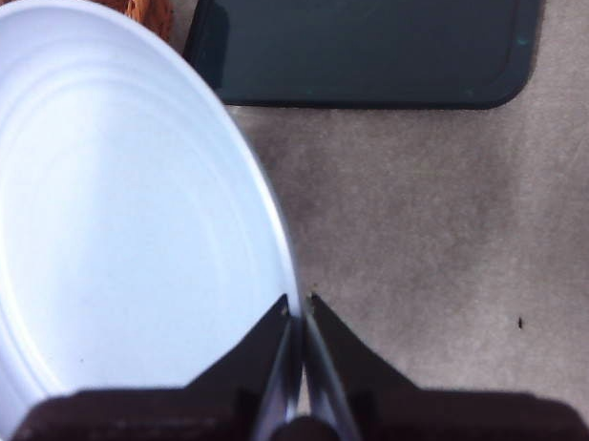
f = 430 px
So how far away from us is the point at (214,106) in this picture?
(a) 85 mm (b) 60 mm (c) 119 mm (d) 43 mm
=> (c)
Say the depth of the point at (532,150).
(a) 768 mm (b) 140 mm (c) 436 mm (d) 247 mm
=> (d)
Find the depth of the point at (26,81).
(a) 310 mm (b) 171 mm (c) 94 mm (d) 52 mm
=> (b)
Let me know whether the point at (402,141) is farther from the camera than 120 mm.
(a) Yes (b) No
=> (a)
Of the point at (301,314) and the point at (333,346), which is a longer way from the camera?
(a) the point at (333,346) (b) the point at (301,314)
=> (b)
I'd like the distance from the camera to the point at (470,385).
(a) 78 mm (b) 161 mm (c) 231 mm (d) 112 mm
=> (c)
